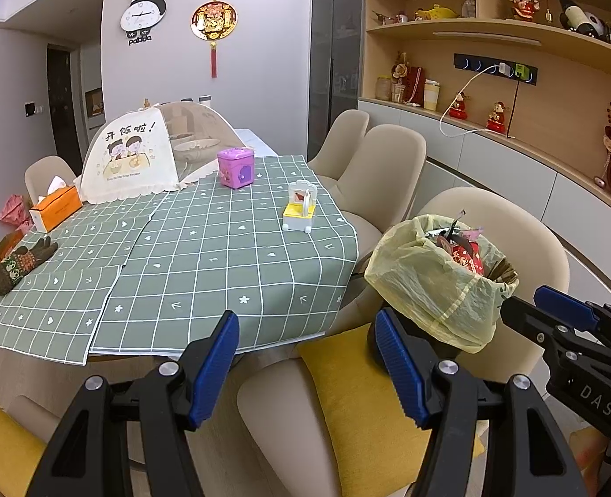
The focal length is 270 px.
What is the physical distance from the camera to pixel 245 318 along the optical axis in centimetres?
34.7

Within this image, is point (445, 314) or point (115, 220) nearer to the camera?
point (445, 314)

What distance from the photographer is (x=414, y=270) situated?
363 mm

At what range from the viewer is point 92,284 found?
14.04 inches

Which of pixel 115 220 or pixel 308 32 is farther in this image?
pixel 308 32

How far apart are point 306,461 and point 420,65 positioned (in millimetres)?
1860

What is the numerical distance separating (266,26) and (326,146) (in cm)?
128.5

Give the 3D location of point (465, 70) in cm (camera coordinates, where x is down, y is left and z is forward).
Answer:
(-90.0, -81.1, 97.1)

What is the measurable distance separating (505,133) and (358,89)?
95.5cm

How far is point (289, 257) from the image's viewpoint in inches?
17.54

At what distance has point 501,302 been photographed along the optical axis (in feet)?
1.041

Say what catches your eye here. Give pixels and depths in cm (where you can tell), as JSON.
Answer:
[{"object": "table", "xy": [203, 254], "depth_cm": 44.4}, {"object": "yellow bag", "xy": [432, 294], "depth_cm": 34.1}, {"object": "pink crumple", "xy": [13, 208]}, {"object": "dark glove", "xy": [21, 261]}]

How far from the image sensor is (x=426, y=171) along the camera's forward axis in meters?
1.106

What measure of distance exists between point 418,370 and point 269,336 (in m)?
0.335

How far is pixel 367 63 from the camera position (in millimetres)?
1334

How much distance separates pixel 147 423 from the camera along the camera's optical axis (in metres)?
0.057

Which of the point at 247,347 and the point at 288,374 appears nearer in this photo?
the point at 247,347

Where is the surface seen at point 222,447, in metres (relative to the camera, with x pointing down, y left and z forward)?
(0.718, 0.299, 0.752)
